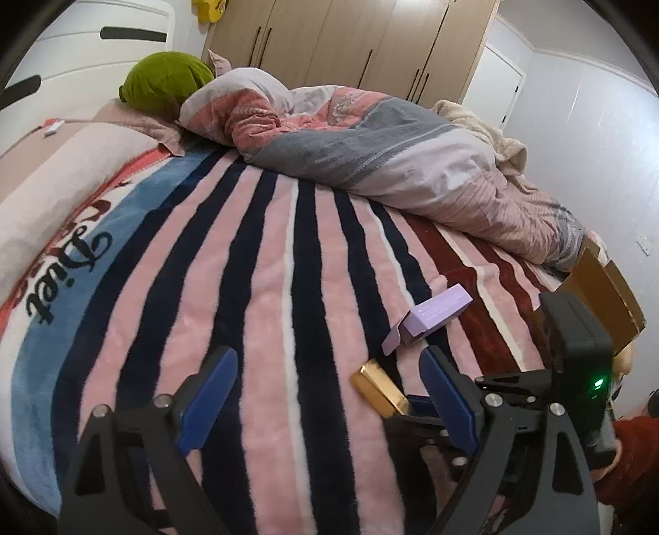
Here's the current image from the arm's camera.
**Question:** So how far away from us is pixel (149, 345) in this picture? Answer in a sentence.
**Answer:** It's roughly 0.157 metres from the lens.

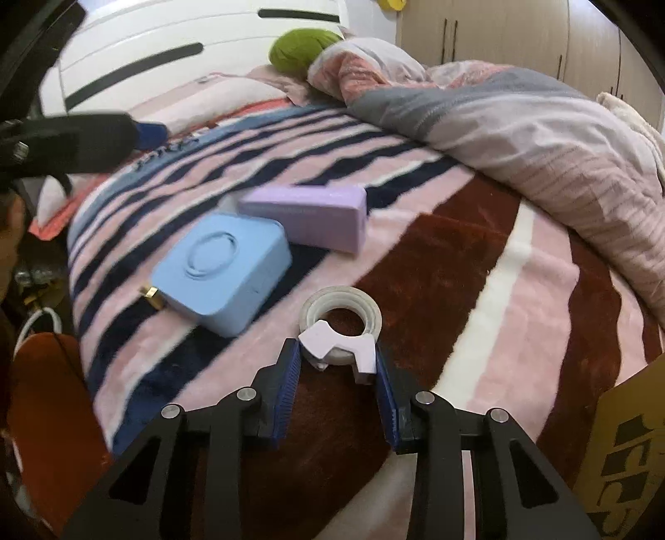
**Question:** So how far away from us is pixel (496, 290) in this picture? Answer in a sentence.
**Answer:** It's roughly 0.155 metres from the lens.

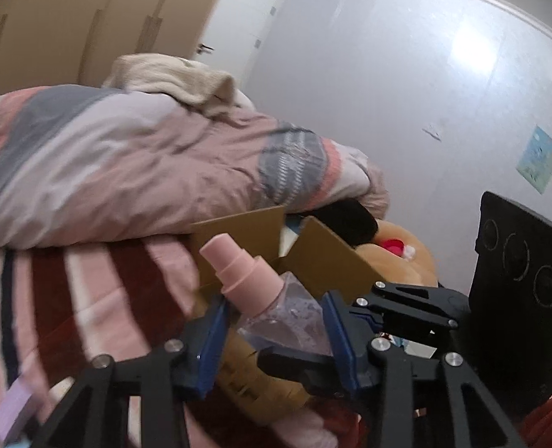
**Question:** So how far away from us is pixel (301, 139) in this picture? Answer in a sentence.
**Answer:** It's roughly 0.766 metres from the lens.

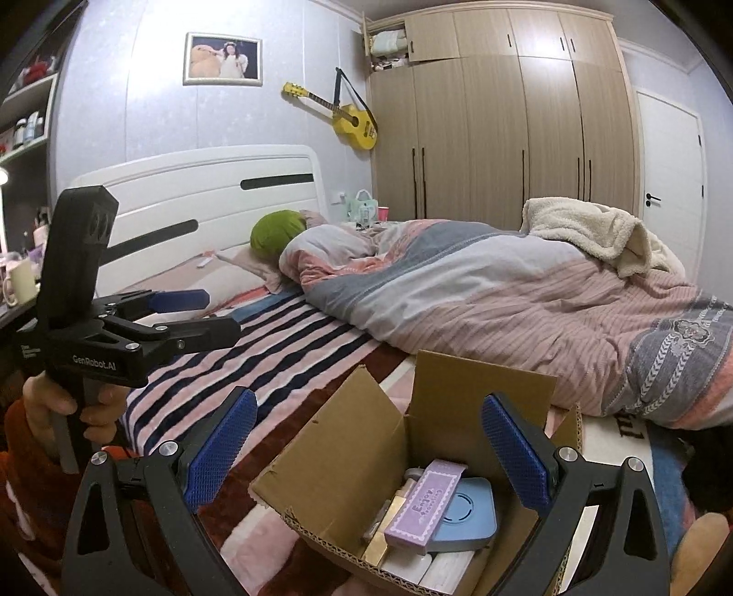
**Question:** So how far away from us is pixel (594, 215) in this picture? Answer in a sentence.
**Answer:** It's roughly 0.529 metres from the lens.

